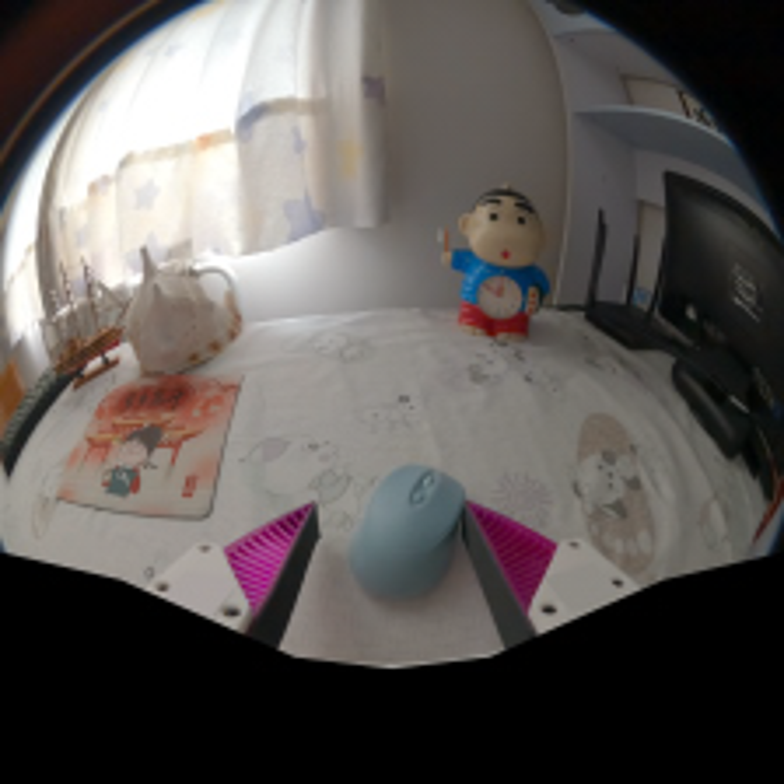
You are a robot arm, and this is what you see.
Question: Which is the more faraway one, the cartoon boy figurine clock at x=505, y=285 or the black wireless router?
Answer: The black wireless router

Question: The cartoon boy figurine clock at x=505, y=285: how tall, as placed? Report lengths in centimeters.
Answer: 19.7 centimetres

